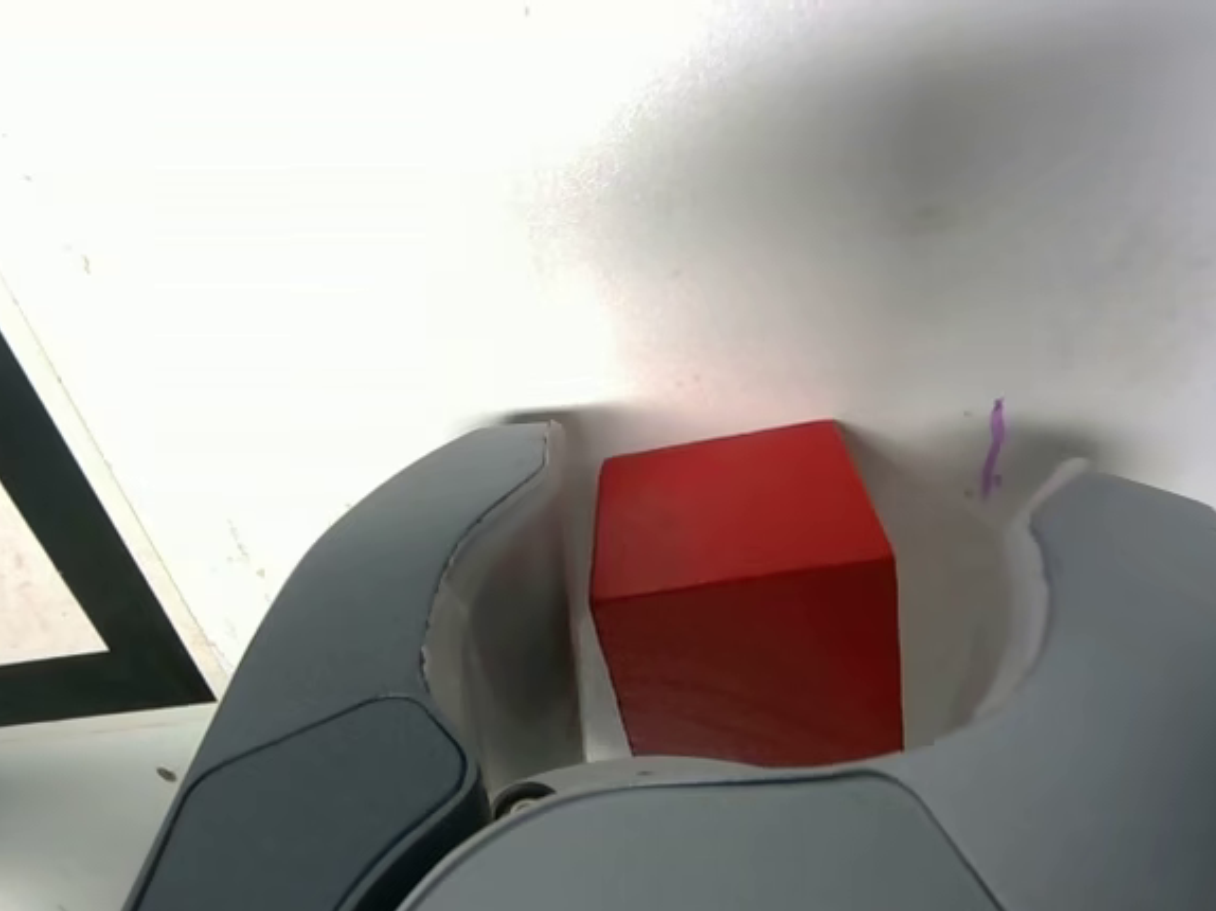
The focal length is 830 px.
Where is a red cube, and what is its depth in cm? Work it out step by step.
Pixel: (742, 581)
Edge pixels: (598, 631), (894, 580)
Size in pixels = sqrt((894 - 598)**2 + (631 - 580)**2) = 300 px
Actual size ~ 4.1 cm
Distance from the camera = focal length * actual size / size in pixels = 830 * 4.1 / 300 = 11.3 cm
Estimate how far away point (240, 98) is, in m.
0.120
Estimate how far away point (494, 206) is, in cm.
12.5
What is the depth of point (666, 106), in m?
0.116
